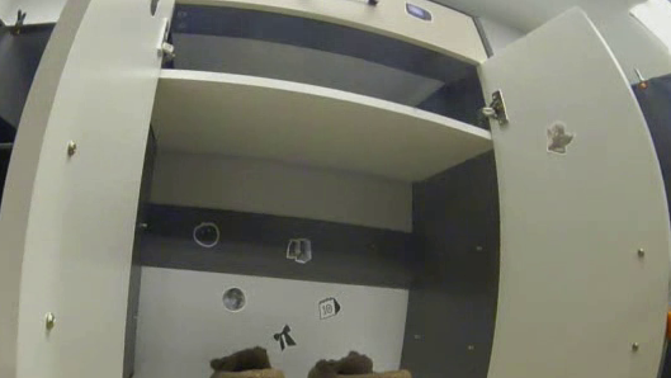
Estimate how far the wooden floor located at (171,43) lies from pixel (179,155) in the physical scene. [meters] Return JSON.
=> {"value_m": null}
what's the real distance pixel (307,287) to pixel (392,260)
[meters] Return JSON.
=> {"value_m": 0.182}
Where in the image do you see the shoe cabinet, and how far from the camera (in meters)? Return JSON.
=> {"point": [299, 108], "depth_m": 0.537}
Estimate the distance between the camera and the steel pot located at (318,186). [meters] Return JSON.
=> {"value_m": null}
